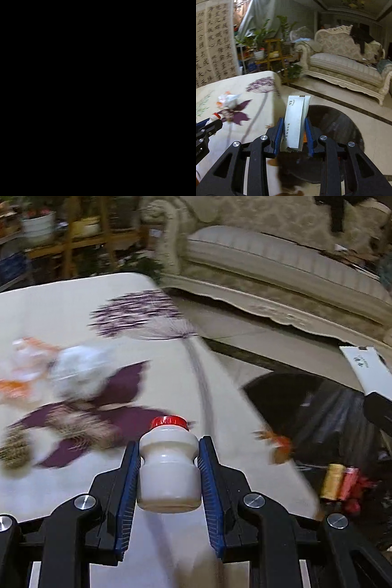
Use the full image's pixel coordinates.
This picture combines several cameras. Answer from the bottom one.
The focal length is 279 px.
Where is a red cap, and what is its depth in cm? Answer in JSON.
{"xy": [169, 422], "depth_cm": 11.9}
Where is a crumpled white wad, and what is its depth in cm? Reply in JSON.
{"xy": [80, 367], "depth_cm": 19.7}
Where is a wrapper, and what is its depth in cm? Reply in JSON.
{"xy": [371, 375], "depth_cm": 15.6}
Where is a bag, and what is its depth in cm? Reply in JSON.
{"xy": [323, 407], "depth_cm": 37.6}
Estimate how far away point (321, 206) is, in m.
1.457
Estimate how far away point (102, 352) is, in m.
0.206
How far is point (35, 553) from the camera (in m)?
0.061
